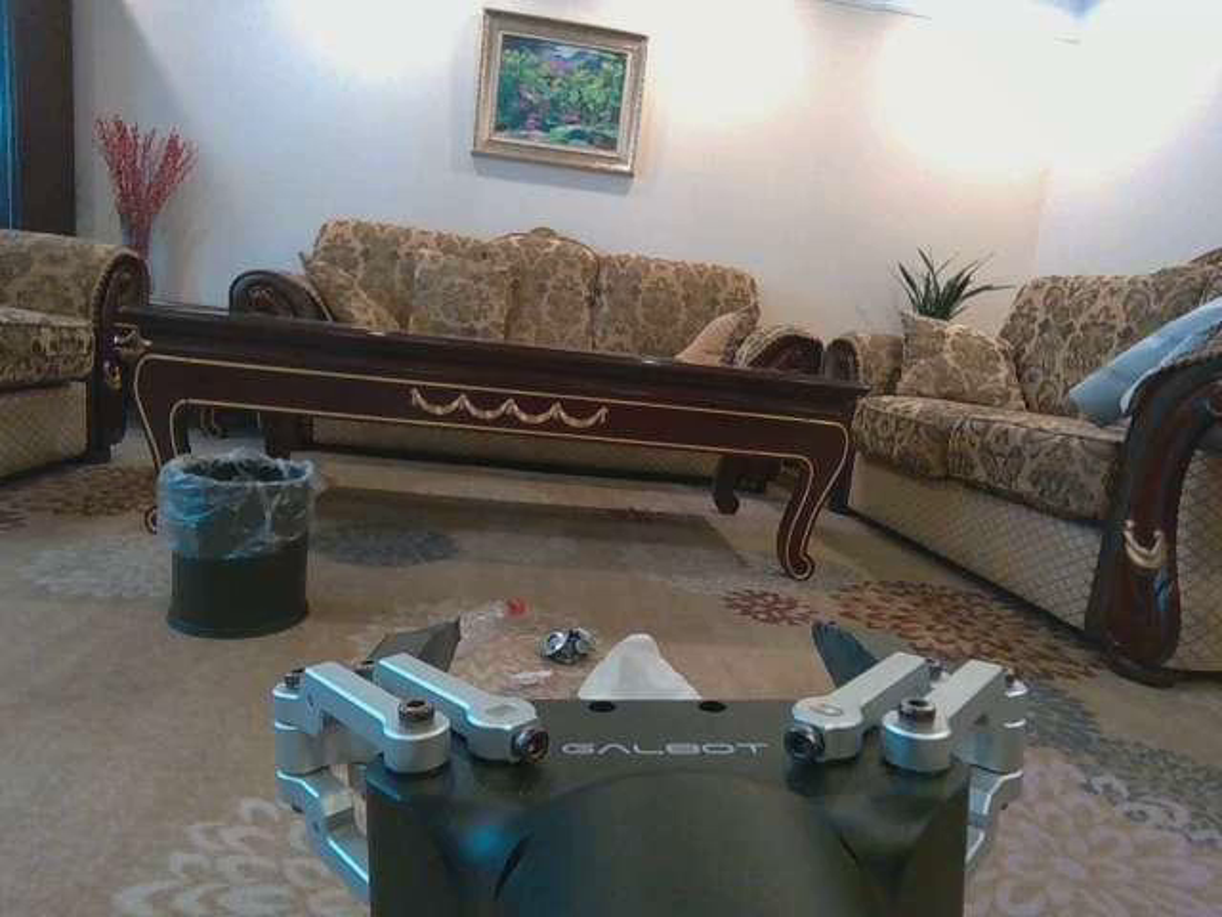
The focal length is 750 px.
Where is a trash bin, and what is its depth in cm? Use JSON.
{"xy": [235, 511], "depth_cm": 118.5}
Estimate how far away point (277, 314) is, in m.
2.654
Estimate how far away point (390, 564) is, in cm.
167.1
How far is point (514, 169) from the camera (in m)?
3.624
